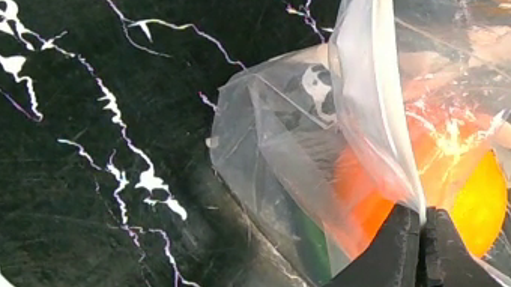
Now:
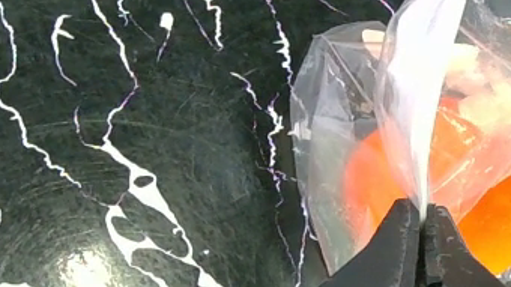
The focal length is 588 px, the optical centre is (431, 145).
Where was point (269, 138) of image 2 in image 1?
[116, 196]
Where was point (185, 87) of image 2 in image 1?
[10, 166]
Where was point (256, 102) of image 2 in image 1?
[93, 164]
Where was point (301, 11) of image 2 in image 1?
[120, 62]
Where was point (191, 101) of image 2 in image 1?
[20, 178]
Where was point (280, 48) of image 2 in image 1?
[106, 104]
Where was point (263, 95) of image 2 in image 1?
[100, 154]
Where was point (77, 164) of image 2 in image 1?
out of view
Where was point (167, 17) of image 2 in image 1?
out of view
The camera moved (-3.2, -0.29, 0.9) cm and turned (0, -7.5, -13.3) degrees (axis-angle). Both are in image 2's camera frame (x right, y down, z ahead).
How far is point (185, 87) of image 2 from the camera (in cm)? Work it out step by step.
Match in image 1: (10, 166)
Lens distortion: too large to triangulate
Depth ≈ 24.0 cm
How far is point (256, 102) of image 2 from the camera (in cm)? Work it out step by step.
Match in image 1: (93, 164)
Lens distortion: small
With the camera's turn undone = (93, 164) rotated by (0, 7.5, 13.3) degrees = (192, 98)
Shift in x = 192 - 256 = -64 px
Pixels from centre = 192 - 431 = -239 px
Depth = (focal length × move right - pixels from centre × move ahead) / shift = (588 × (-3.2) - (-239) × 0.9) / (-64) = (-1881.6 - (-215.1)) / (-64) = -1666.5 / (-64) = 26.0 cm
